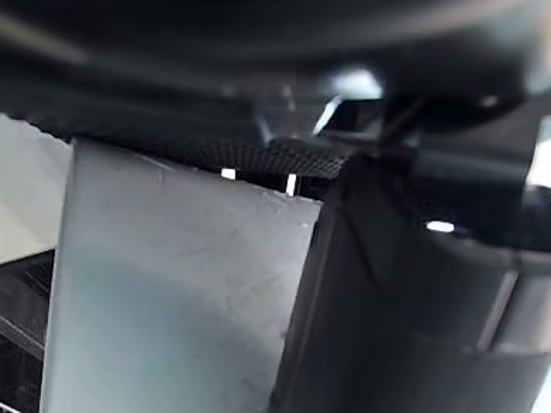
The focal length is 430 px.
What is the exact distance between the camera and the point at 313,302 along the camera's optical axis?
0.228ft

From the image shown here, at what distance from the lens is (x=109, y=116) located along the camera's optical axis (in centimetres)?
6.7

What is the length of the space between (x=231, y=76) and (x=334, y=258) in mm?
29

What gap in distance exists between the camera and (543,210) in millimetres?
61

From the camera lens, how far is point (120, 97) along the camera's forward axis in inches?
2.29

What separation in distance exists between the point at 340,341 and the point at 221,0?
0.154 ft

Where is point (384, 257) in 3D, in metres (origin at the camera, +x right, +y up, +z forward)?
(0.014, -0.007, 0.057)

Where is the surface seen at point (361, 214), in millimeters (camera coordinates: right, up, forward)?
(12, -1, 61)

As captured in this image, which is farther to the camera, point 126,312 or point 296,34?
point 126,312

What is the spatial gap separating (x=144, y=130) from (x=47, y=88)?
18 mm

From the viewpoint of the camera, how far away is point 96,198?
8.8 cm

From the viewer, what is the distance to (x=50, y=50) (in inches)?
2.03

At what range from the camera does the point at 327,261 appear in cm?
6.6

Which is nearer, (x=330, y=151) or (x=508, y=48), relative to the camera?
(x=508, y=48)

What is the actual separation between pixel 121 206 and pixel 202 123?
0.036 metres

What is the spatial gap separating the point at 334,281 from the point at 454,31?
35 mm

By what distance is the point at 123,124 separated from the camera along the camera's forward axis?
0.071m

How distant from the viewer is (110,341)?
0.295ft

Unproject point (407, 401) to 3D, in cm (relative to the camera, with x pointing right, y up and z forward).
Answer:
(1.9, -2.7, 5.7)

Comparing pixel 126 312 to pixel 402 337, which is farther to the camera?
pixel 126 312

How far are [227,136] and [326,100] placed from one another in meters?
0.017
